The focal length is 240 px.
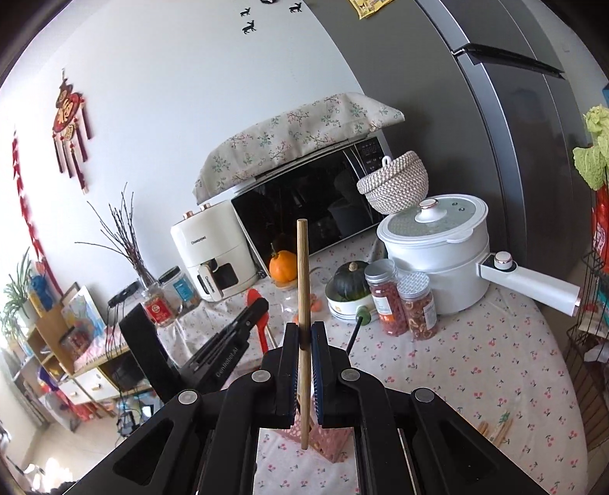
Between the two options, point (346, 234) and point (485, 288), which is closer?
point (485, 288)

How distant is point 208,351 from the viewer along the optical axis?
230 mm

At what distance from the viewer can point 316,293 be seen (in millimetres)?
588

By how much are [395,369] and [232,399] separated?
377 mm

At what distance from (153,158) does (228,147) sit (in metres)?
0.531

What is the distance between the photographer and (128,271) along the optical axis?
92.5 cm

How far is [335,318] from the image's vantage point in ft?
1.847

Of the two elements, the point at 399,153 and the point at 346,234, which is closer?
the point at 346,234

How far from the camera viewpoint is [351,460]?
230mm

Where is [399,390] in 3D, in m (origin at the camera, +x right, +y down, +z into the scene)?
(0.154, 0.225, 0.311)

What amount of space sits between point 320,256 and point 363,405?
650 millimetres

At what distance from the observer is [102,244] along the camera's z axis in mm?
865

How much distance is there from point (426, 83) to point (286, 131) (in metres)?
0.420

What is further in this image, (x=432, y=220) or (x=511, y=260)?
(x=432, y=220)

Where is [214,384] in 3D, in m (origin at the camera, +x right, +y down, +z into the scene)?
(-0.071, 0.105, 0.154)

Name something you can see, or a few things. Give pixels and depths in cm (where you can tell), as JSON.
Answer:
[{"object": "cherry-print tablecloth", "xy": [478, 363], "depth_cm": 27.1}, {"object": "green squash", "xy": [347, 290], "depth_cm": 50.5}, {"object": "spatula", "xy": [260, 325]}, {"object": "pink basket", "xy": [327, 437], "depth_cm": 23.6}, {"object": "long handle", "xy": [540, 287]}, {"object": "wooden chopstick", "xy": [303, 275], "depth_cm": 14.8}]

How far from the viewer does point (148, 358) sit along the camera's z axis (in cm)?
14.6

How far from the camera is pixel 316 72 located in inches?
31.60
